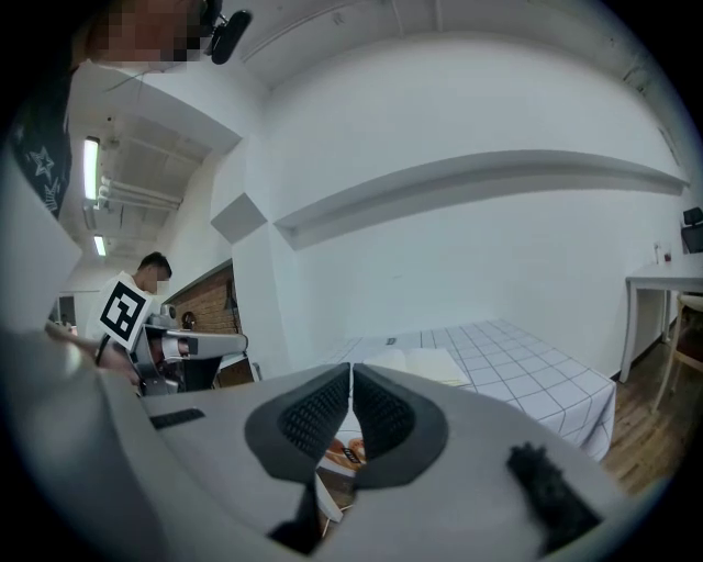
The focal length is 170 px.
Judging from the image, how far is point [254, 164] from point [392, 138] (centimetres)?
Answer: Straight line: 79.0 cm.
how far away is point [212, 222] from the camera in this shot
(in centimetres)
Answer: The camera is 84.6 cm from point [212, 222].
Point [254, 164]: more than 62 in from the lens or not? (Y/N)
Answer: N
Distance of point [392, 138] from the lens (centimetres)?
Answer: The camera is 63.1 cm from point [392, 138].
